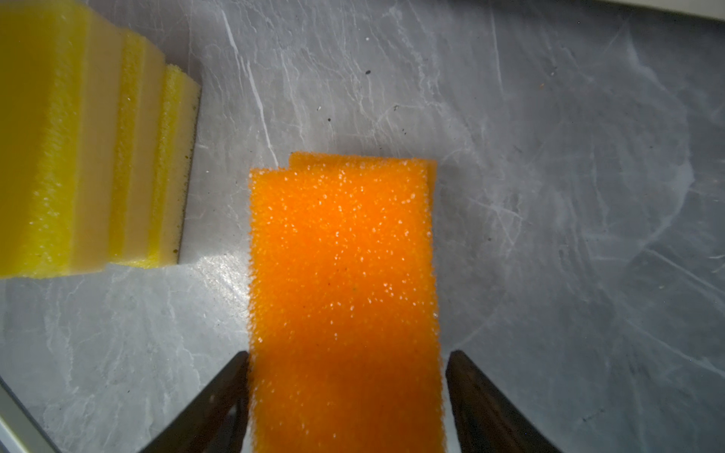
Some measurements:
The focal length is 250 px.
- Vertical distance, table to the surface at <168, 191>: 1.5 cm
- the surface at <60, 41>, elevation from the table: 6.7 cm
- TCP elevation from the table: 6.1 cm
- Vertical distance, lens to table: 15.9 cm
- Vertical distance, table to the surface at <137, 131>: 3.6 cm
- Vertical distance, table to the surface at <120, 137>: 4.3 cm
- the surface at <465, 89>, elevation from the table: 0.0 cm
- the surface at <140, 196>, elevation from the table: 3.1 cm
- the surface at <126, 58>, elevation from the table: 4.4 cm
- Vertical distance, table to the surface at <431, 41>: 0.0 cm
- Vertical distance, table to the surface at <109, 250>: 4.4 cm
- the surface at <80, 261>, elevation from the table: 5.6 cm
